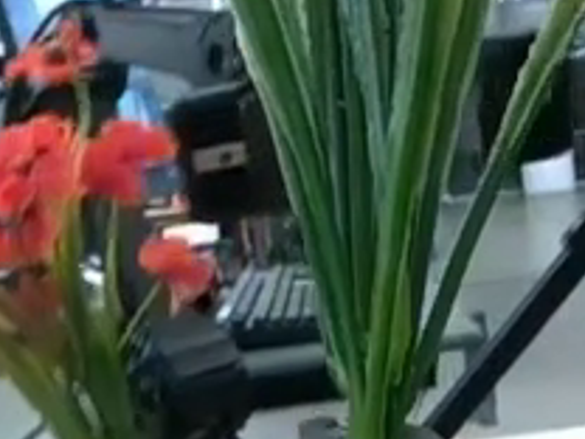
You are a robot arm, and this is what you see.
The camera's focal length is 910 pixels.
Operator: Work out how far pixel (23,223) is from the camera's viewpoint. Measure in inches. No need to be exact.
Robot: 13 in.
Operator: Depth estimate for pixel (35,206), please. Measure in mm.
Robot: 334 mm.
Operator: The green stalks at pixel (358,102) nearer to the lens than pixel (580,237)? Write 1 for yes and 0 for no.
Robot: 1
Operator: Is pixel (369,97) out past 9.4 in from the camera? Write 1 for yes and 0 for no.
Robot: 0
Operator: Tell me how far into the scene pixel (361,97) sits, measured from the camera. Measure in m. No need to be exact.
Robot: 0.10 m.
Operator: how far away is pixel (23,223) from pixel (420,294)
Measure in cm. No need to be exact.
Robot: 26 cm.
